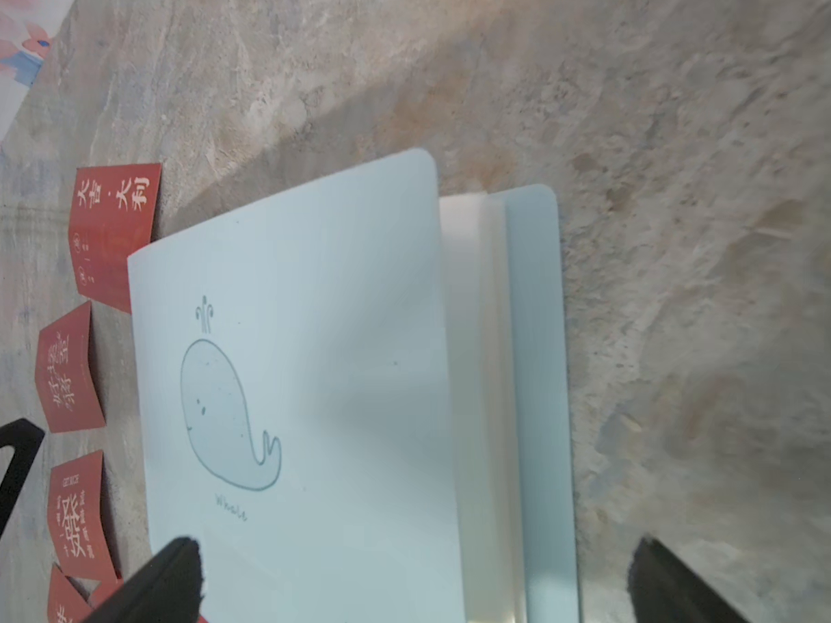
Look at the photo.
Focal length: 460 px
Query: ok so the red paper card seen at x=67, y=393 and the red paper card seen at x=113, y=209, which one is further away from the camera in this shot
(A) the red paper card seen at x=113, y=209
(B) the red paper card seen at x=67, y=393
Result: B
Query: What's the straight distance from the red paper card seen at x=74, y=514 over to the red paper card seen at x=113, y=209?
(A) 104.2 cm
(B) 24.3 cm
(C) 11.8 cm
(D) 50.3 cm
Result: B
